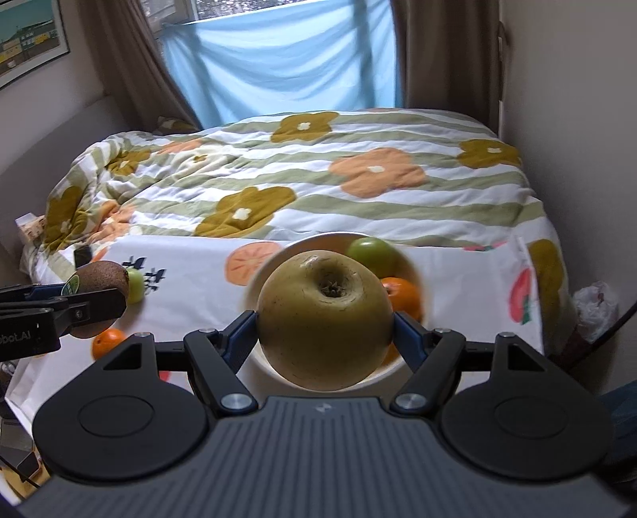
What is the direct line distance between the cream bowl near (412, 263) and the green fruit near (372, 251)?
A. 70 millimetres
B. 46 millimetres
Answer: B
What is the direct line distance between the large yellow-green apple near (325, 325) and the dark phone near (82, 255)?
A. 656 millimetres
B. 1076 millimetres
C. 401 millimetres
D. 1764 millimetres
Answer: B
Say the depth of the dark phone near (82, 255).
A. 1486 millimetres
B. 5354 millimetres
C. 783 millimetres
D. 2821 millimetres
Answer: C
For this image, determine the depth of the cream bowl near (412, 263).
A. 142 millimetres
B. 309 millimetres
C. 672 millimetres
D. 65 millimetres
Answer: B
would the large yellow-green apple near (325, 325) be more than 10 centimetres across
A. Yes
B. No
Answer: B
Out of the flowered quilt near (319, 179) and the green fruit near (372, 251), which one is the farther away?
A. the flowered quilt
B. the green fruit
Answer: A
